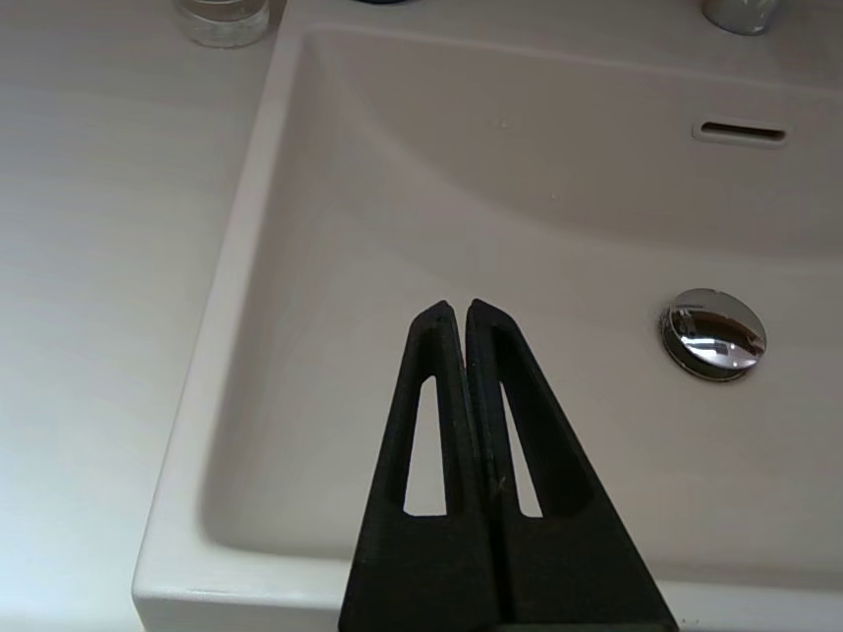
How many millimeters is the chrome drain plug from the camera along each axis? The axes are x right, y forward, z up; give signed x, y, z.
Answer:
(211, 436, 19)
